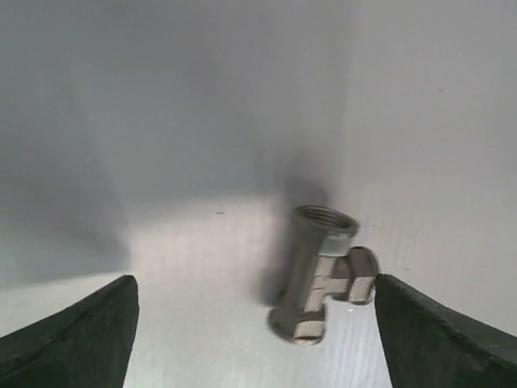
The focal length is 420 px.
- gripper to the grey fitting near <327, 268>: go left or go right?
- That's right.
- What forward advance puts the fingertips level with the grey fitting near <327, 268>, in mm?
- About 14 mm.
